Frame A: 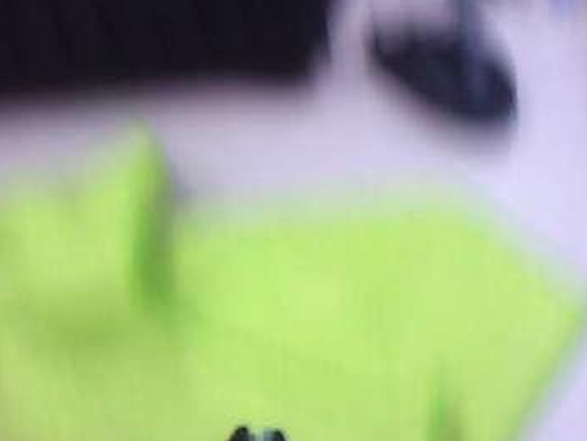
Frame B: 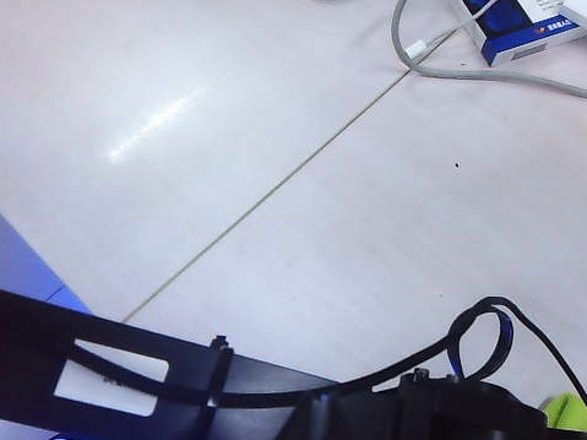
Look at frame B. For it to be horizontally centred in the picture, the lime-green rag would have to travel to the left.
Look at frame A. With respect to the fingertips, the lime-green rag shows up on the left side of the frame.
